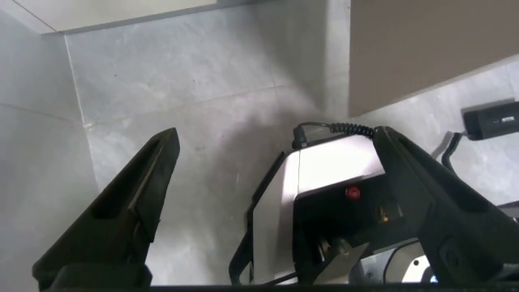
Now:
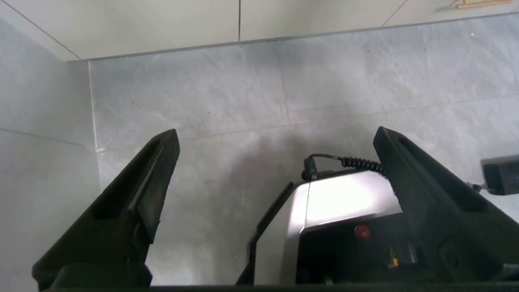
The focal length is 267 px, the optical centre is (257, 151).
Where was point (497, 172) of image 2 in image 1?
[476, 118]
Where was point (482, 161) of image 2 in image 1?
[463, 110]
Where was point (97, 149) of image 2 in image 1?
[85, 125]
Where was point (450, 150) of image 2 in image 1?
[432, 102]
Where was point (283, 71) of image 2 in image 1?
[265, 34]
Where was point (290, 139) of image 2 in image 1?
[277, 100]
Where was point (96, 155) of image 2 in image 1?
[85, 130]
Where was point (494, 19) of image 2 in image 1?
out of view
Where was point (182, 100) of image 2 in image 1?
[165, 70]
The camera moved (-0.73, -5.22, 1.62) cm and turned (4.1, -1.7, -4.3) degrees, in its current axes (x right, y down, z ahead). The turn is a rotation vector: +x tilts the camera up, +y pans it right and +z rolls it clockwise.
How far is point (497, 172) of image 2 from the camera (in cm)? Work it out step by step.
Match in image 1: (476, 118)
Lens distortion: too large to triangulate
Estimated depth ≈ 79.9 cm
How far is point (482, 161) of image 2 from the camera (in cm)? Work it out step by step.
Match in image 1: (463, 110)
Lens distortion: too large to triangulate
Estimated depth ≈ 83.8 cm
